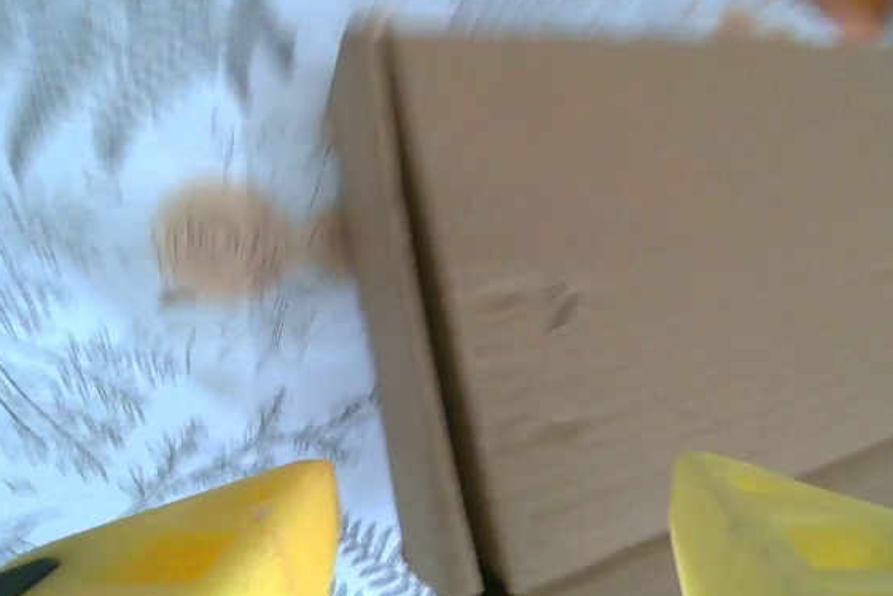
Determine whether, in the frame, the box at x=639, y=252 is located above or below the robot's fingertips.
Above.
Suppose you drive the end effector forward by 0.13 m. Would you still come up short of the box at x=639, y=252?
No.
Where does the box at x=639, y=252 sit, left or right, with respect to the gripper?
Right.
